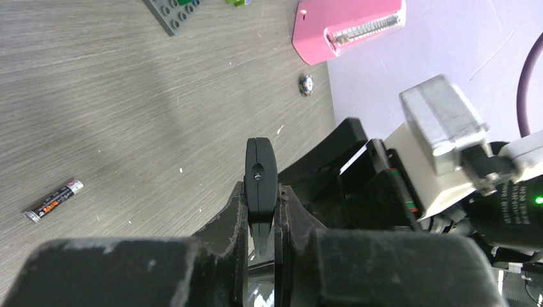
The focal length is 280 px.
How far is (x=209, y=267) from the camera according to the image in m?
0.04

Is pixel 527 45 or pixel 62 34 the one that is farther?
pixel 527 45

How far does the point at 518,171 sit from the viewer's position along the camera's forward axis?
14.3cm

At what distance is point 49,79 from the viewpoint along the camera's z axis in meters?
0.22

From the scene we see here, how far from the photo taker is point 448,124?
0.13 metres

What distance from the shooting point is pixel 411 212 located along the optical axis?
0.16 m

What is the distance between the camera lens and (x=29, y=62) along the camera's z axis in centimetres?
21.0

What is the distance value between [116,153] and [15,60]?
102 mm

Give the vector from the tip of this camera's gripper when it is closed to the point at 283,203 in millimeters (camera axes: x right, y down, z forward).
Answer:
(8, 1, -39)

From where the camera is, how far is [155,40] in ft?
0.98

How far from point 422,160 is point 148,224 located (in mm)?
271

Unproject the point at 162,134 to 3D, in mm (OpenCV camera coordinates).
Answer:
(-123, -22, 311)

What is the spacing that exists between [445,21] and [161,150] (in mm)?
634

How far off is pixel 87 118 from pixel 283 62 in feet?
1.21

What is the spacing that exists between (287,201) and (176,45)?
0.929 feet

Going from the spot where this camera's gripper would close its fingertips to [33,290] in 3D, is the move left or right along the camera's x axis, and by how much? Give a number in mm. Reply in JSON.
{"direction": "left", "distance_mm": 23}

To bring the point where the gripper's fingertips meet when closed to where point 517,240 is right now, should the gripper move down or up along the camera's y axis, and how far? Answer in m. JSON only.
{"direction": "down", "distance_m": 0.036}

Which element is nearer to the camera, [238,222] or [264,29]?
[238,222]

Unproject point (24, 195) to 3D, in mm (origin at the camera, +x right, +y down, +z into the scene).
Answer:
(-190, 32, 210)

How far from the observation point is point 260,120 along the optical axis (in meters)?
0.47

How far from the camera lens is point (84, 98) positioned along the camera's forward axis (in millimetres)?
243

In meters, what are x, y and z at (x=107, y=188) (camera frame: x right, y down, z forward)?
(-0.156, 0.033, 0.262)

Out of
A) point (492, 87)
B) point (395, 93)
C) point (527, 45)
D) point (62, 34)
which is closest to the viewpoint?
point (62, 34)

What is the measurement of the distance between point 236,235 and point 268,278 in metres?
0.12

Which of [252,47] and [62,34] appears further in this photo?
[252,47]

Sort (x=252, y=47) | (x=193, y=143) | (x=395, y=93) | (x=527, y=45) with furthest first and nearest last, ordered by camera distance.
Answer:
(x=395, y=93) → (x=527, y=45) → (x=252, y=47) → (x=193, y=143)

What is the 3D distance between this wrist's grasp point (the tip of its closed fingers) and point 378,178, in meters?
0.08
